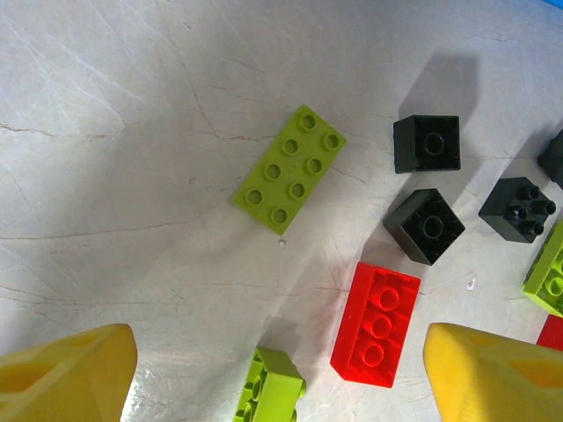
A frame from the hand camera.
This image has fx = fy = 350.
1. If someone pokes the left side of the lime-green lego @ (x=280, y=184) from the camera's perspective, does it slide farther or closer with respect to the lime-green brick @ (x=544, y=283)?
closer
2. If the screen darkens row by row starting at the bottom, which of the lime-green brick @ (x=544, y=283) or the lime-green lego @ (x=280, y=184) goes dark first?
the lime-green brick
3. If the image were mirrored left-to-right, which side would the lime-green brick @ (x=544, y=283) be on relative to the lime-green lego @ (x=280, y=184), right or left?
left
